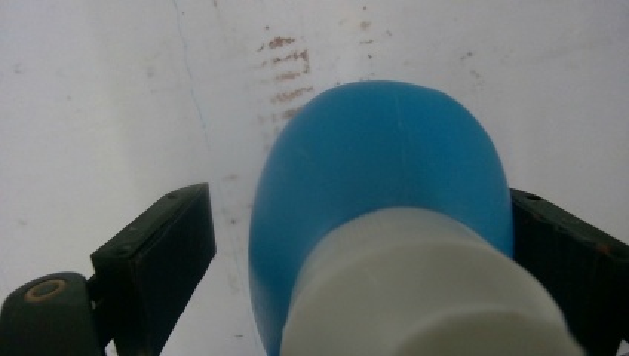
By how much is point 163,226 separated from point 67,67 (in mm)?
192

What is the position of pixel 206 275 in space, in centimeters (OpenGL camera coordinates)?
(-7.7, -6.9, -23.1)

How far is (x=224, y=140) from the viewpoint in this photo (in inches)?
8.26

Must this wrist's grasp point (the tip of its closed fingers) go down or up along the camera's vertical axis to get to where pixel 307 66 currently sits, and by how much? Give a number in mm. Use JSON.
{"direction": "up", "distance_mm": 77}

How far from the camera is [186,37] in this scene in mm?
197

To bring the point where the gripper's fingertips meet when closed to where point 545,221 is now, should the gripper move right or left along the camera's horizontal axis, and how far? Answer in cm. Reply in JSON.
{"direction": "right", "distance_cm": 4.5}

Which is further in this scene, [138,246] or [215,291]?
[215,291]

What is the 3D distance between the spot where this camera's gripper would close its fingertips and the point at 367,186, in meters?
0.043

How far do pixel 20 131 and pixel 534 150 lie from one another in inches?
13.30

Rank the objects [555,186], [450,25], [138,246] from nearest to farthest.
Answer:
[138,246]
[450,25]
[555,186]

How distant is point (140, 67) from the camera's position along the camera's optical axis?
0.659 ft

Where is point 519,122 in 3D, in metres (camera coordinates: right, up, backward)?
(0.132, 0.036, -0.206)

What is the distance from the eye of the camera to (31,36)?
197 mm

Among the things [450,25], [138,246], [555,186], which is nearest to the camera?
[138,246]

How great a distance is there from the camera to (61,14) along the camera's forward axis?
0.639 ft

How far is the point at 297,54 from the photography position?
0.650ft

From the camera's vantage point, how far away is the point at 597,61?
19.8 centimetres

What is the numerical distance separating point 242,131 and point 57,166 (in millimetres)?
128

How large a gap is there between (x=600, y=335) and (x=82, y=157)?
263 mm

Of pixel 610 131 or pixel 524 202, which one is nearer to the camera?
pixel 524 202

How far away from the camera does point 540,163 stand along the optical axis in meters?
0.212

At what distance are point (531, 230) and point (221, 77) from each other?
182mm

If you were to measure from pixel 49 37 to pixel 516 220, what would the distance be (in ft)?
0.864

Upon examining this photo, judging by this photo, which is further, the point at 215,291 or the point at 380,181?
the point at 215,291

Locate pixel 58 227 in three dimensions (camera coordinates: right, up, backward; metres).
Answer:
(-0.179, -0.034, -0.223)

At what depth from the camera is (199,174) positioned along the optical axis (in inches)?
8.47

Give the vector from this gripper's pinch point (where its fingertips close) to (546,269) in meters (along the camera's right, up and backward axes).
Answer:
(0.045, -0.014, 0.038)
